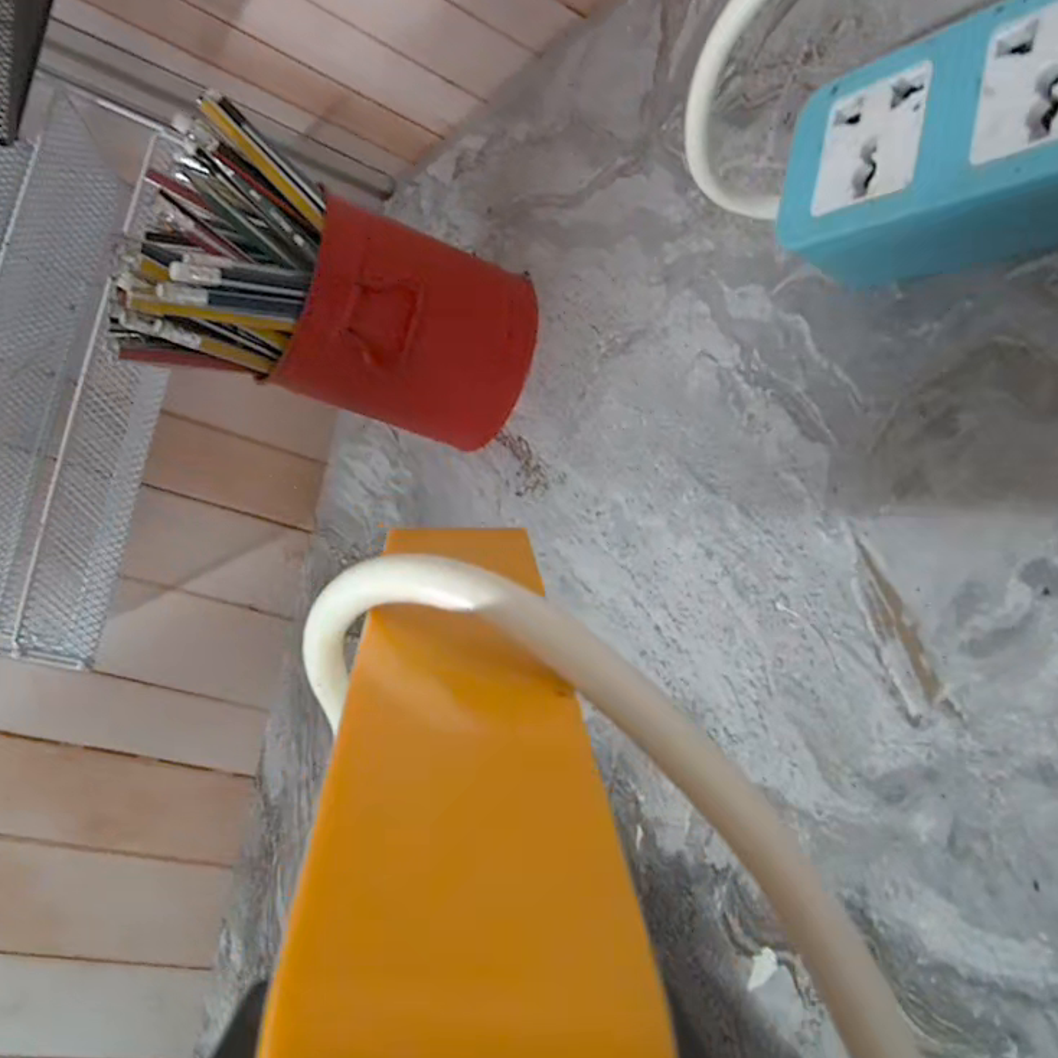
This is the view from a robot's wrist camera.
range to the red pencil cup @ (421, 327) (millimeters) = 447
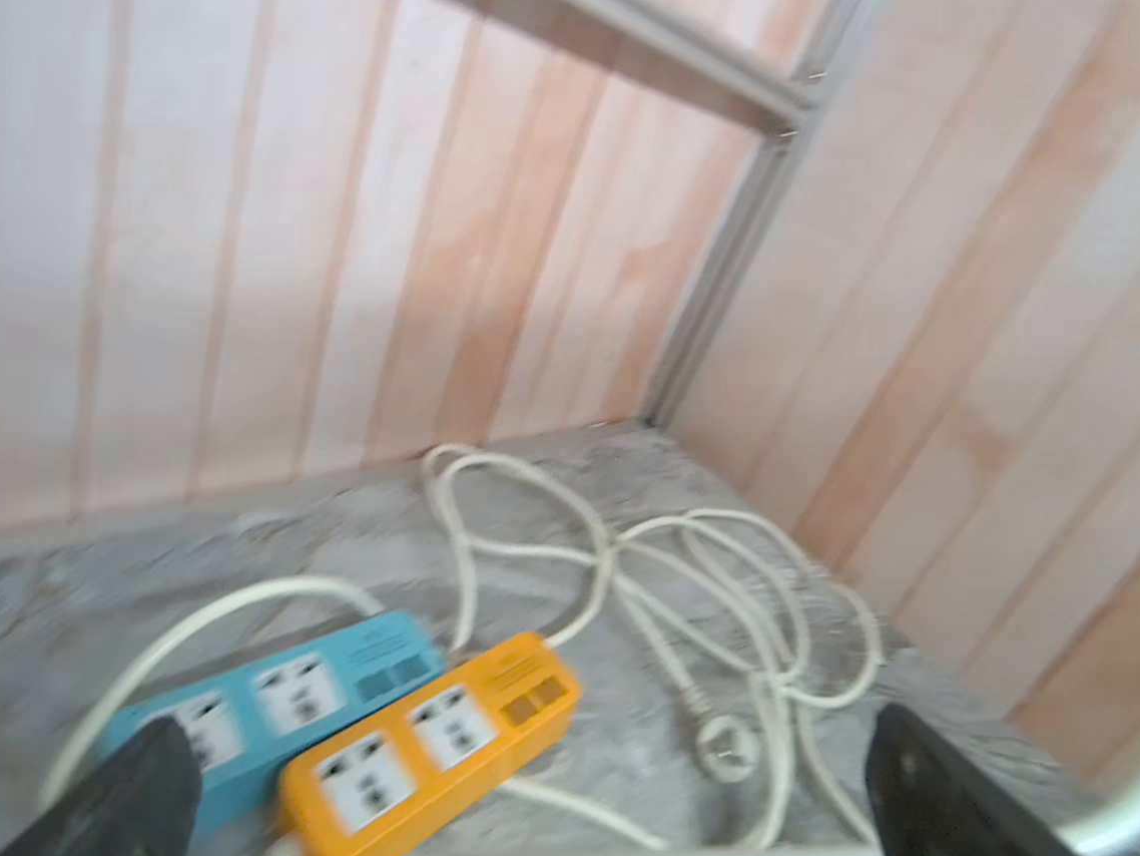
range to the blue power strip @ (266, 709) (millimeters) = 316
